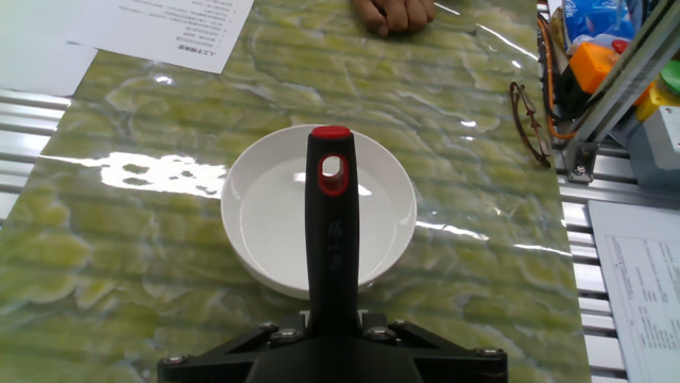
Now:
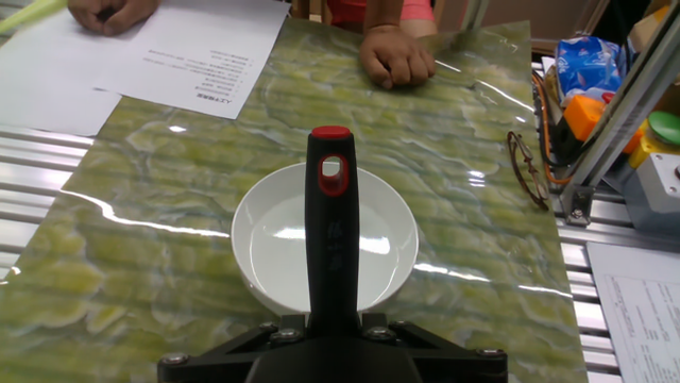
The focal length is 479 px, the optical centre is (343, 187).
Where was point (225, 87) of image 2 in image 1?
[208, 37]
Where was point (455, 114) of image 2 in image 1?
[455, 63]
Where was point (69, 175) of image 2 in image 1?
[47, 139]
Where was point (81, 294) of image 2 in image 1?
[68, 267]
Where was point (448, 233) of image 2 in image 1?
[447, 194]
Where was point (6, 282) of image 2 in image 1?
out of view
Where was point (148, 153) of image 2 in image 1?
[129, 113]
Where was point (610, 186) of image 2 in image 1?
[615, 140]
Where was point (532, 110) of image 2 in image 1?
[536, 57]
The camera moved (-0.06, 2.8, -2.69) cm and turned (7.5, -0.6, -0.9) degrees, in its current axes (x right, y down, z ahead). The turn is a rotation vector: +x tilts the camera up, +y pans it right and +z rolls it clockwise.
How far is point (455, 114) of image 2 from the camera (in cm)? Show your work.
In image 1: (455, 63)
Lens distortion: small
Without the rotation = (455, 63) rotated by (-7.5, 0.6, 0.9) degrees = (459, 130)
Shift in y = 130 - 114 = 16 px
Pixels from centre = 130 - 187 = -57 px
Depth = (focal length · move down - pixels from centre · move ahead) / shift = (479 · 2.8 - (-57) · (-2.69)) / 16 = (1341.2 - 153.33) / 16 = 1187.87 / 16 = 74.2 cm
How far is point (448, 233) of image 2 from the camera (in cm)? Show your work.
In image 1: (447, 194)
Lens distortion: small
Without the rotation = (447, 194) rotated by (-7.5, 0.6, 0.9) degrees = (453, 259)
Shift in y = 259 - 233 = 26 px
Pixels from centre = 259 - 187 = 72 px
Depth = (focal length · move down - pixels from centre · move ahead) / shift = (479 · 2.8 - 72 · (-2.69)) / 26 = (1341.2 - (-193.68)) / 26 = 1534.88 / 26 = 59.0 cm
